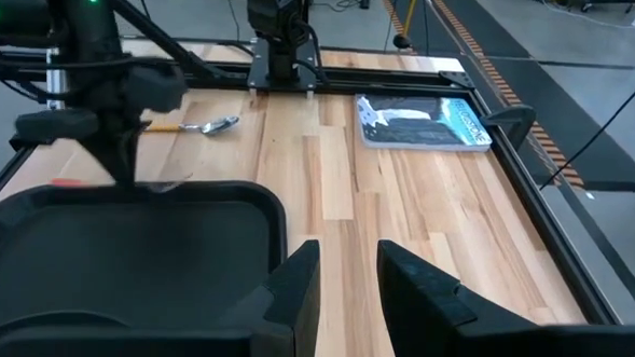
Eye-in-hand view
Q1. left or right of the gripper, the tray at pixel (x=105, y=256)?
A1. It's left for the tray at pixel (x=105, y=256).

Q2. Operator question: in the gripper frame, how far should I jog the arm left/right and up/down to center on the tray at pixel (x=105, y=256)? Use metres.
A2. You'd move 0.256 m left and 0.150 m down.

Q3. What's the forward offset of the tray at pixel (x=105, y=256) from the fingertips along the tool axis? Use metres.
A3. Around 0.248 m forward.

